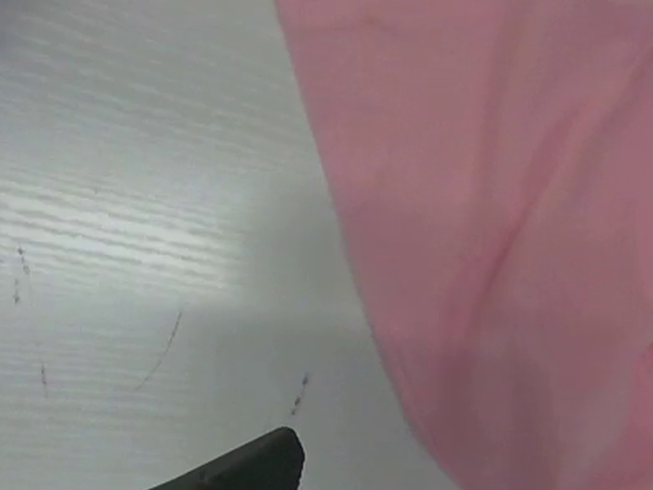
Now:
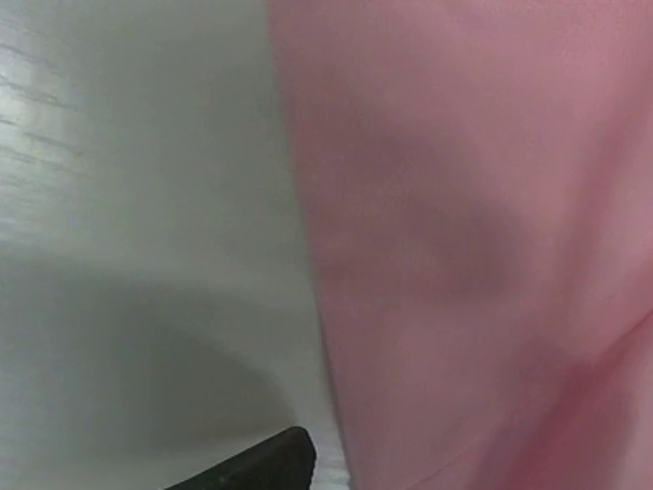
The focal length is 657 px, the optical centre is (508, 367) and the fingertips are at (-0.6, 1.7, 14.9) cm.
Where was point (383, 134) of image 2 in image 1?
[361, 108]
